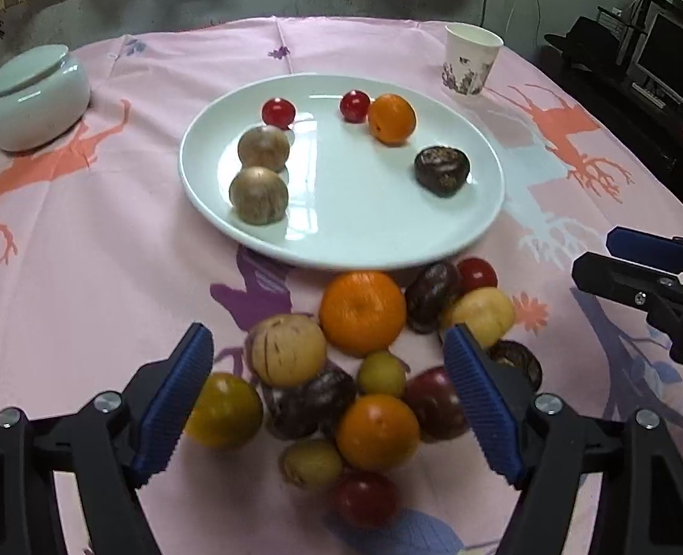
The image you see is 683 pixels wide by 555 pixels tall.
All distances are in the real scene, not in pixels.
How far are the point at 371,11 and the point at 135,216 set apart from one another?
1006 millimetres

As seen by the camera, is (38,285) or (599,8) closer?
(38,285)

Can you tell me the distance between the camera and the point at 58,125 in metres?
0.286

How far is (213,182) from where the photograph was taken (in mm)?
262

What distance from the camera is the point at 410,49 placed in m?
0.469

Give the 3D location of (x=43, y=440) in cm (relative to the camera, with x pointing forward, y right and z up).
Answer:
(6.2, -6.9, -4.2)

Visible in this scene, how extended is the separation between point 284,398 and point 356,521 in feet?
0.219

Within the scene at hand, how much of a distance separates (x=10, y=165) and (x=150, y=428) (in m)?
0.387

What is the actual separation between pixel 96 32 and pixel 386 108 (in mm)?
936

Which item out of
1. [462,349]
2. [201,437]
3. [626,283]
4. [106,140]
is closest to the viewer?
[462,349]

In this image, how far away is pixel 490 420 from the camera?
85 millimetres

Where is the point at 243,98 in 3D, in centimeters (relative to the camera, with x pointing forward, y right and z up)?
(31.4, -9.1, 16.5)

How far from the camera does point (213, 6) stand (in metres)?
0.760

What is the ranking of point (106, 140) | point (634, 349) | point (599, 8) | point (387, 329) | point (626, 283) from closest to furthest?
point (626, 283)
point (387, 329)
point (634, 349)
point (106, 140)
point (599, 8)

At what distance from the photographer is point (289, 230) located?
9.85 inches

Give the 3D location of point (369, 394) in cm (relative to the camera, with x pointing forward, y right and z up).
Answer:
(17.1, 1.4, -5.6)

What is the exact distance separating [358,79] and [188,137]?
0.628 ft

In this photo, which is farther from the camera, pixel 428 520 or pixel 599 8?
pixel 599 8

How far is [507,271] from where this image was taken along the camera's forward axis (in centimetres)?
26.0

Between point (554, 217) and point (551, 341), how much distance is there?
0.128 m

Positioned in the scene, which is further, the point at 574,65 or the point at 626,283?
the point at 574,65

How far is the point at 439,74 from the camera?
43.6 centimetres

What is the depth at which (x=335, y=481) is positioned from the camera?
0.506 ft
